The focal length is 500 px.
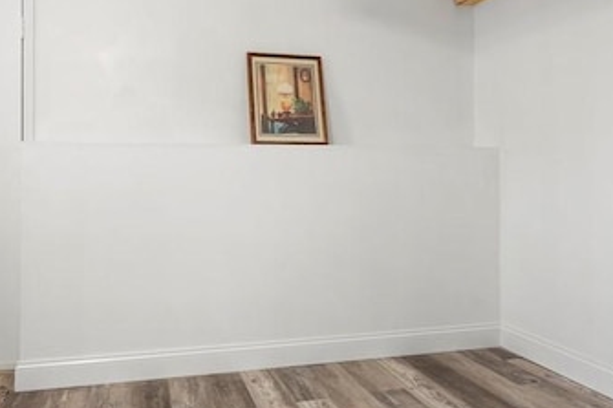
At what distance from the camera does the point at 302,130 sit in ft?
9.61

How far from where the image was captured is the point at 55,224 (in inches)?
93.0

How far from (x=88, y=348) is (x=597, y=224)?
2.53m

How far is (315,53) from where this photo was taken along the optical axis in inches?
118

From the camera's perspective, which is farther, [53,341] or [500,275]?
[500,275]

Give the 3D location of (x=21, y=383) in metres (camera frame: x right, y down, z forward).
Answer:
(-1.37, 0.85, 2.32)

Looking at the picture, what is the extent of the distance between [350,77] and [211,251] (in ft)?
4.46

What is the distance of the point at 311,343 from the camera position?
2.80 meters

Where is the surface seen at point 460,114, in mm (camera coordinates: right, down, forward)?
(973, -589, 3332)

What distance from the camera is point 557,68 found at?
2.73 meters

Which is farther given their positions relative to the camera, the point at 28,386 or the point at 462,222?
the point at 462,222

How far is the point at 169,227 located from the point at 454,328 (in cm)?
177

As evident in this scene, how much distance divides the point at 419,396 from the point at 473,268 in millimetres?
971

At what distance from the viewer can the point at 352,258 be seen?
287cm

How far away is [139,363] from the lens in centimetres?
250

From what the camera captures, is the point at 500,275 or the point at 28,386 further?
the point at 500,275

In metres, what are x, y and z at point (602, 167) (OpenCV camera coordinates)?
(1.37, -0.18, 2.50)

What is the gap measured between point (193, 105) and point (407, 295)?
5.38ft

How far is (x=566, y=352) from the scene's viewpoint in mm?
2717

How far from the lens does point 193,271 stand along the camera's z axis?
8.50 ft

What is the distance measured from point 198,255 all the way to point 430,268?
1359 mm
